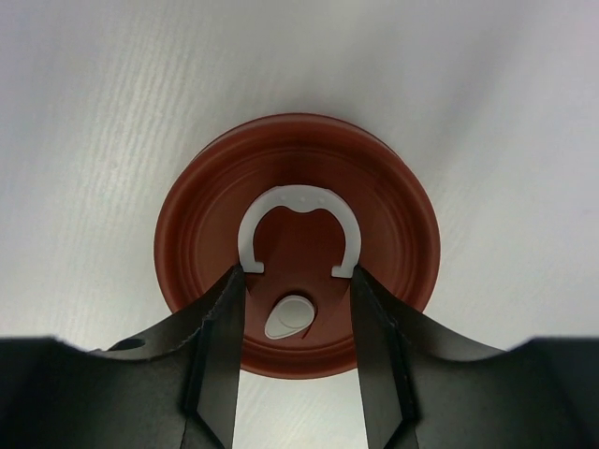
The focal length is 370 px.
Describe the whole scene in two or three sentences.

A round, red-brown object like a shallow dish or lid rests on a plain, pale surface. A white arch-shaped piece and a smaller white rounded shape are seen against it. Two dark gripper fingers reach in from the bottom of the view.

Which lies at a shorter distance from the camera: the spot at (580, 404) or the red-brown round lid at (298, 179)?

The spot at (580, 404) is nearer the lens.

Could you figure out which of the spot at (115, 30) and the spot at (565, 230) is farther away?

The spot at (565, 230) is further.

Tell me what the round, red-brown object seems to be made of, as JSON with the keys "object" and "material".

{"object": "round red-brown object", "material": "plastic"}

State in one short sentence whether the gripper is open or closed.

The gripper is open, with a gap between its two fingers.

